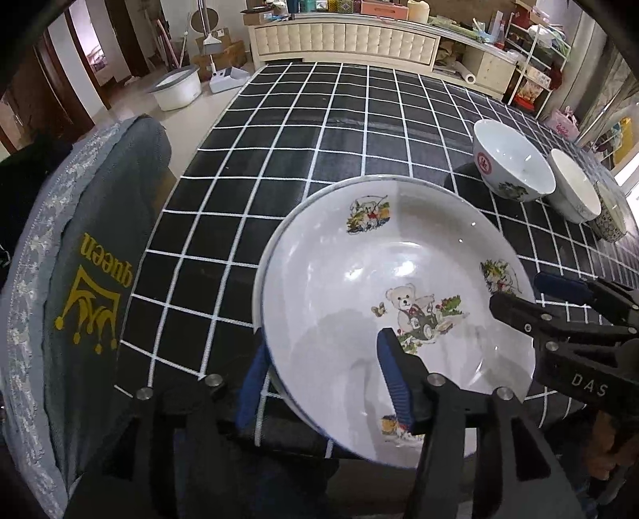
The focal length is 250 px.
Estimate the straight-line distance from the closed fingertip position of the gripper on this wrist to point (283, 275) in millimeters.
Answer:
37

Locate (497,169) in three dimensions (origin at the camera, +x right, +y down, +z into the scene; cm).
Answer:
(16.4, -9.3, 17.5)

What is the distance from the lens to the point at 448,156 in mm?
240

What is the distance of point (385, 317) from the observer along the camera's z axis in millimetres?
149

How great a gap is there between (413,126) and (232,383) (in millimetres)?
325

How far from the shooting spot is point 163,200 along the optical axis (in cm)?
47.1

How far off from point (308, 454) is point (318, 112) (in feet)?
1.170

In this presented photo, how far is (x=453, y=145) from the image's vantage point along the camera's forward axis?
0.819 feet

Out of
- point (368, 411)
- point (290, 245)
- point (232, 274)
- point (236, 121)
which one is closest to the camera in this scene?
point (368, 411)

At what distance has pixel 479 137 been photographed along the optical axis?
194mm

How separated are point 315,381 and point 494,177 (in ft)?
0.779

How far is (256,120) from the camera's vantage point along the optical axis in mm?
267

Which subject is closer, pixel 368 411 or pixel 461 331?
pixel 368 411

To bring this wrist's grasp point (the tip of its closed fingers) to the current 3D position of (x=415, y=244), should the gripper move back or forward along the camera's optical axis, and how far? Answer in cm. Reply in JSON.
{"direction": "forward", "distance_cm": 3.7}

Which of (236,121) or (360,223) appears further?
(236,121)

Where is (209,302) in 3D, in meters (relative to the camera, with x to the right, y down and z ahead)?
(-0.090, 0.027, 0.177)

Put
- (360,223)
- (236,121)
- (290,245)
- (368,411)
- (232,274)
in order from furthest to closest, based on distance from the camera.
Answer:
(236,121), (232,274), (360,223), (290,245), (368,411)

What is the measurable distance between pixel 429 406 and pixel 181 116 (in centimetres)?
156.0

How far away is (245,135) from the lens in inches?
10.03

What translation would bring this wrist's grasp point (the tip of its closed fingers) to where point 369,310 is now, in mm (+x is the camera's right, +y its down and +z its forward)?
(29, -8, 20)

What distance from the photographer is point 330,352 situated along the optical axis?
0.131 metres

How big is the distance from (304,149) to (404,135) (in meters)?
0.122

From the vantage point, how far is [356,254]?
161mm

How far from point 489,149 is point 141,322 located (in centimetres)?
39.8

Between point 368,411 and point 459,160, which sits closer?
point 368,411

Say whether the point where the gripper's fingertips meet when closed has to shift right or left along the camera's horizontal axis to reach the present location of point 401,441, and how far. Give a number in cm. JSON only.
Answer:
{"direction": "right", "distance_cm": 4.0}

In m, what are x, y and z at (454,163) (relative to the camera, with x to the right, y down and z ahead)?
(0.152, -0.121, 0.236)
